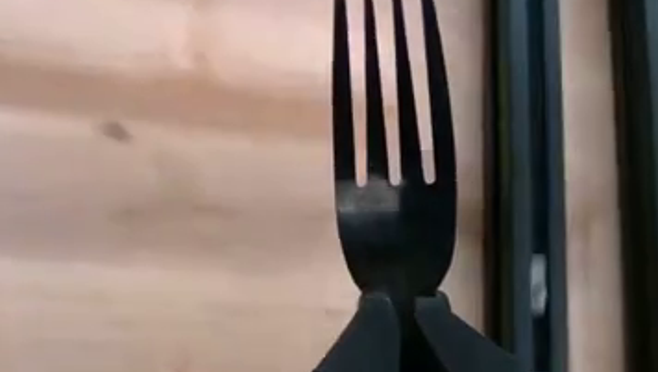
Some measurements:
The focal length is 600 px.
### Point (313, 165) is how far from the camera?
approx. 0.193 metres

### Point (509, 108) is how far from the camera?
approx. 0.200 metres

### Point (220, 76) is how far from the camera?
approx. 0.194 metres

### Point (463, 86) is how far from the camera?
approx. 0.210 metres

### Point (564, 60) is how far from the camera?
approx. 0.221 metres

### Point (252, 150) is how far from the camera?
approx. 0.190 metres

